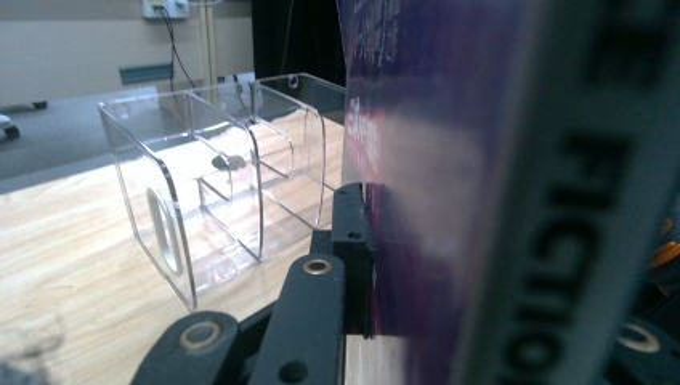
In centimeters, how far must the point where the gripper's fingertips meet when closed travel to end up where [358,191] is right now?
1.7

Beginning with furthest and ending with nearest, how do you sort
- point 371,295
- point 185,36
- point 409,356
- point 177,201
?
point 185,36 → point 177,201 → point 371,295 → point 409,356

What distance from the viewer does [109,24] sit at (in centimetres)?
121.4

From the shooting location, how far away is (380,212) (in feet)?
0.294

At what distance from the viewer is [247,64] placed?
1678 millimetres

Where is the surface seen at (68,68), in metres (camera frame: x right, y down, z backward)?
(-0.936, -0.429, -1.186)

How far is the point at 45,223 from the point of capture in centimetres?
36.4

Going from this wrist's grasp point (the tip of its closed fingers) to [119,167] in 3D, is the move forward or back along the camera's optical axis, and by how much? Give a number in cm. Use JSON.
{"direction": "forward", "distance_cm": 19.8}

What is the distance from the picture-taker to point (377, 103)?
0.098 meters

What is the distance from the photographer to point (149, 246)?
34.5 cm

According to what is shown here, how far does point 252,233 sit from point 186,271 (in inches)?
4.83

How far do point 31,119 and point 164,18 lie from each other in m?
0.930

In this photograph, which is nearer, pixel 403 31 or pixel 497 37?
pixel 497 37

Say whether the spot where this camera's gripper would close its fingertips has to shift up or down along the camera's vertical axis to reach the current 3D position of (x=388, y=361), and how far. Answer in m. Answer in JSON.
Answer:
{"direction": "down", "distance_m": 0.031}

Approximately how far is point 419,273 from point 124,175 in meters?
0.326

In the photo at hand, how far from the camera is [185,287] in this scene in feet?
0.943

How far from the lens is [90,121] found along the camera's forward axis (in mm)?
1724

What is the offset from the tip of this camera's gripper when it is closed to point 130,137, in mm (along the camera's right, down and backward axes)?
(-165, -49, -143)

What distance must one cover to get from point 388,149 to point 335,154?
0.495 meters

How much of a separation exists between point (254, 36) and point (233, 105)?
1203mm

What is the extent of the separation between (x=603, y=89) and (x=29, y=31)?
1522 mm

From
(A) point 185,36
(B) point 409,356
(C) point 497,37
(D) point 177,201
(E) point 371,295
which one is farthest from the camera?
(A) point 185,36

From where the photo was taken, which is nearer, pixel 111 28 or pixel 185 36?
pixel 111 28

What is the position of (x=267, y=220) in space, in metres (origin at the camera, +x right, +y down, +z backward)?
(-0.087, 0.033, -0.415)

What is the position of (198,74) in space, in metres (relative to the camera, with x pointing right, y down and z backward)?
(-0.628, -0.522, -1.530)

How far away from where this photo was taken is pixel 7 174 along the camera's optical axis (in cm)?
130.6

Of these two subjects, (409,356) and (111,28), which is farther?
(111,28)
